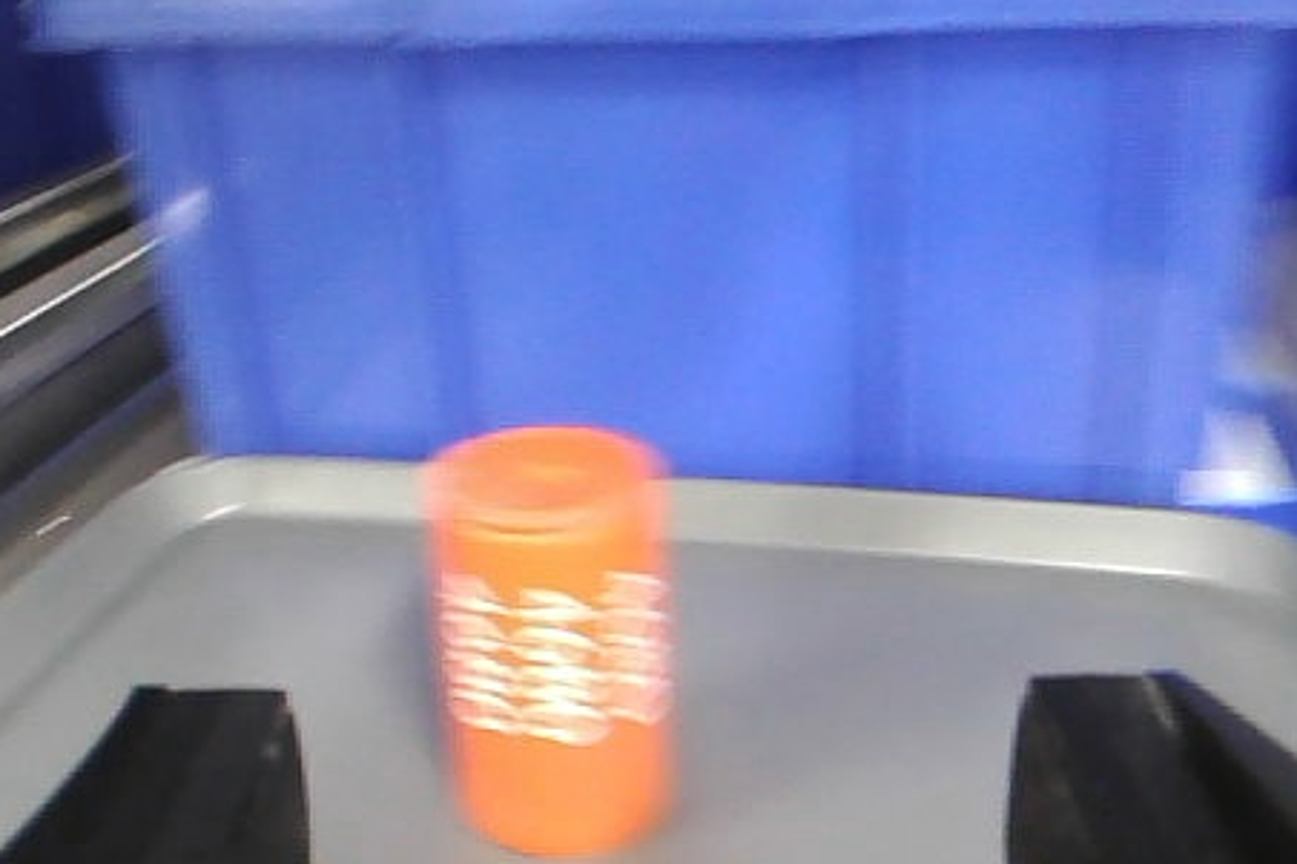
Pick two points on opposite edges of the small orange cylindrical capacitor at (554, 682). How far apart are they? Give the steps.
Real span ~ 9.3 cm
Edges: (541, 429), (563, 857)
Span in the image = sqrt((563 - 541)**2 + (857 - 429)**2) = 429 px
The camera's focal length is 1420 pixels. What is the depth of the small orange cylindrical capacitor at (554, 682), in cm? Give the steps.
Depth = focal length * real span / span in the image = 1420 * 9.3 / 429 = 30.8 cm
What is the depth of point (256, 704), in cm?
11.0
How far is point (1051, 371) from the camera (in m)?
0.41
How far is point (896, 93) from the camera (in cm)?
38.3
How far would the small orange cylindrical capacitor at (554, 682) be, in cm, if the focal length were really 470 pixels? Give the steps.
Depth = focal length * real span / span in the image = 470 * 9.3 / 429 = 10.2 cm
